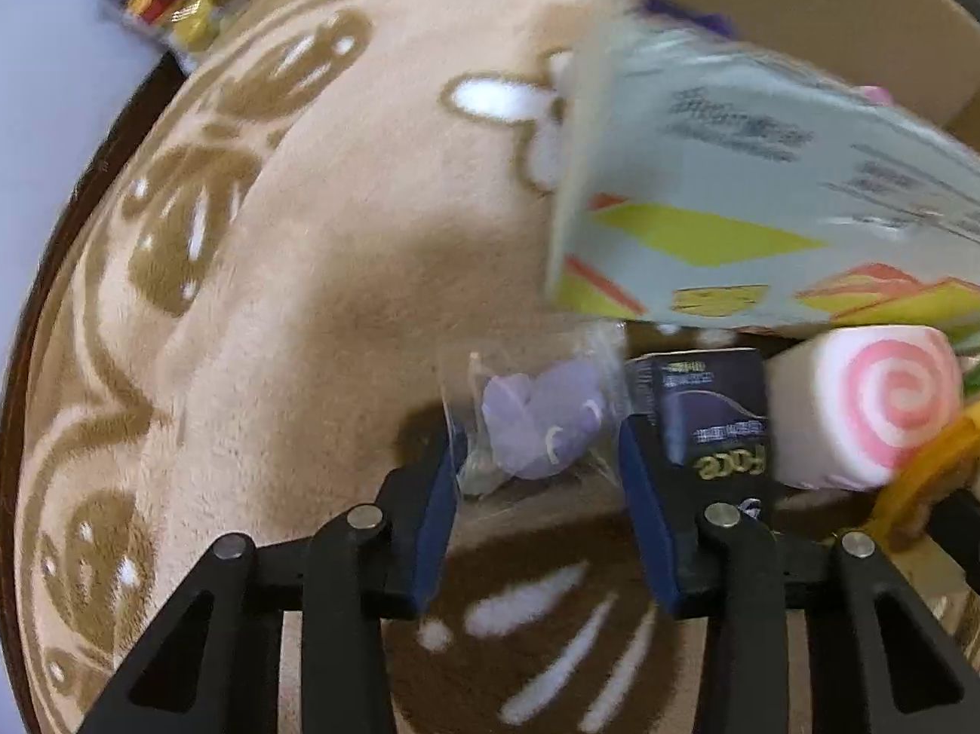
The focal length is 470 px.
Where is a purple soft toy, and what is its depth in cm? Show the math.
Pixel: (544, 421)
Edge pixels: (488, 434), (607, 408)
Apparent size = √((607 - 488)² + (434 - 408)²) = 122 px
Actual size ≈ 3.0 cm
Depth = focal length × actual size / apparent size = 470 × 3.0 / 122 = 11.6 cm
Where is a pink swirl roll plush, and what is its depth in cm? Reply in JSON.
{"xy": [858, 401], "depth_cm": 11.3}
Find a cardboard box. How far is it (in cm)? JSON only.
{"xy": [732, 186], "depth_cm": 8.5}
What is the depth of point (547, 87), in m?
0.202
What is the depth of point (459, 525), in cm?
13.6
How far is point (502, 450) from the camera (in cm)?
11.0
